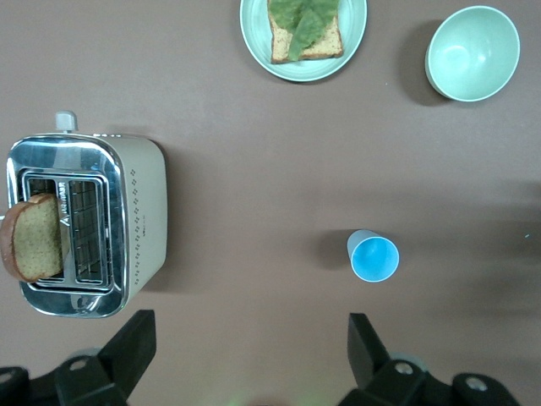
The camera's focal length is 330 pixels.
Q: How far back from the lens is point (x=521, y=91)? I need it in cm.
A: 55.0 cm
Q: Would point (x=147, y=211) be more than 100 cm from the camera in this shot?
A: no
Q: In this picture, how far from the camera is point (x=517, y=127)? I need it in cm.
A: 56.2 cm
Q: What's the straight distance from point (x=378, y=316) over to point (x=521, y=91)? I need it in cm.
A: 47.1 cm
